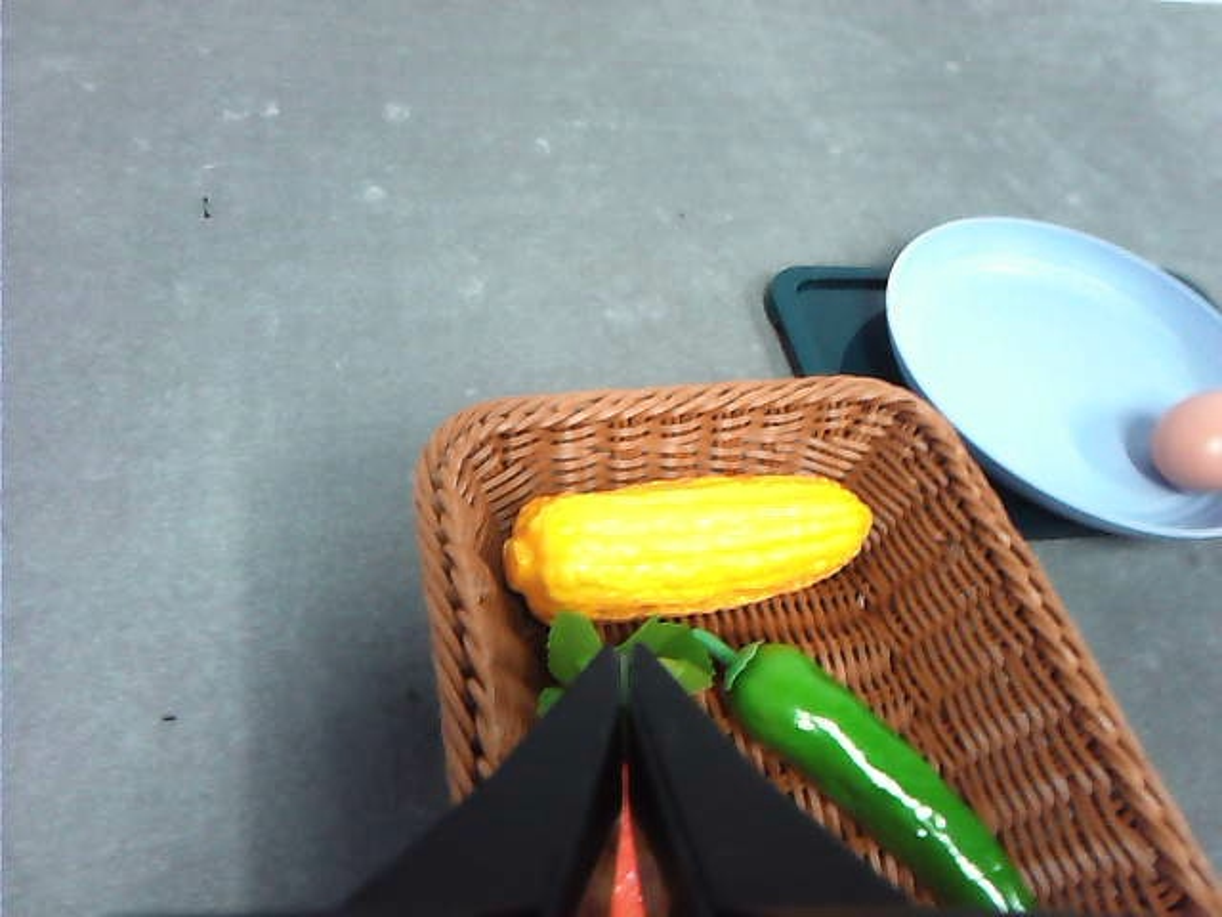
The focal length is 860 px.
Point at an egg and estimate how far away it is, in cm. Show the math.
Pixel: (1186, 444)
Opposite edges: (1186, 400), (1186, 488)
Span in pixels = 488 - 400 = 88 px
Actual span ≈ 4.1 cm
Depth = focal length · actual span / span in pixels = 860 · 4.1 / 88 = 40.1 cm
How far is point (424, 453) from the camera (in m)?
0.277
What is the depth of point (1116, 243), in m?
0.548
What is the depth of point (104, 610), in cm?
29.4
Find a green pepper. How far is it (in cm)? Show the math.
Pixel: (791, 705)
Opposite edges: (836, 801), (895, 733)
Span in pixels = √((895 - 836)² + (801 - 733)²) = 90 px
Actual span ≈ 2.8 cm
Depth = focal length · actual span / span in pixels = 860 · 2.8 / 90 = 26.8 cm
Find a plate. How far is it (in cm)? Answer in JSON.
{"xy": [1054, 342], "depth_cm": 46.5}
